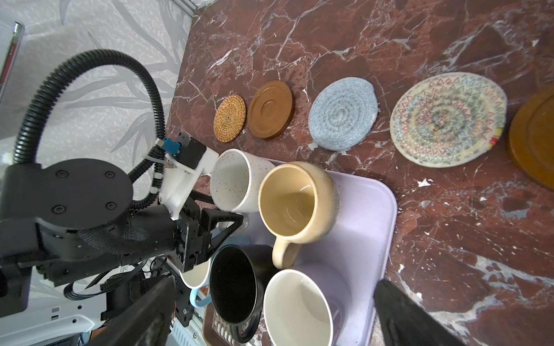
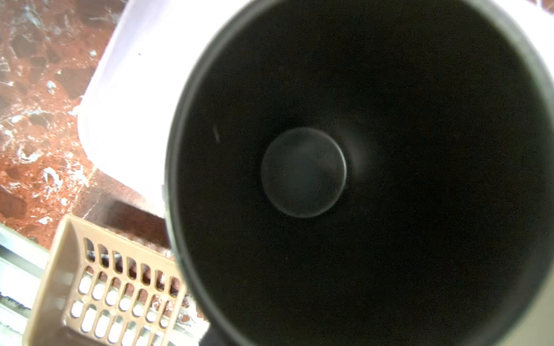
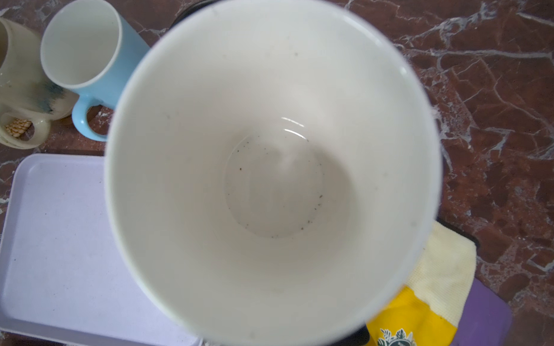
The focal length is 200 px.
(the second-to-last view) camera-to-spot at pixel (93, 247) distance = 142 millimetres
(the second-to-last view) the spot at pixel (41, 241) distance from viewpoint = 145 millimetres
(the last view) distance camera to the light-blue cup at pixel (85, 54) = 208 millimetres
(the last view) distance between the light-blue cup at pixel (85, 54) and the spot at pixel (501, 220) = 475 millimetres
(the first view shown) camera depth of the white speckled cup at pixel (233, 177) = 346 millimetres
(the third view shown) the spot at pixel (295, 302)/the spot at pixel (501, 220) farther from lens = The spot at pixel (501, 220)
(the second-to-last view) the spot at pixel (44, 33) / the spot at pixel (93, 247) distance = 150 millimetres
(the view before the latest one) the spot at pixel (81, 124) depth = 129 millimetres
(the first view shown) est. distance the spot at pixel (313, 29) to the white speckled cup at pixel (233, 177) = 296 millimetres
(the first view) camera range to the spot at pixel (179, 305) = 459 millimetres
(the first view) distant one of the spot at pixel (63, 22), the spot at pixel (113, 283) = The spot at pixel (63, 22)
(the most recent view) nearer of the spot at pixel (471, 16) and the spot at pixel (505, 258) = The spot at pixel (505, 258)
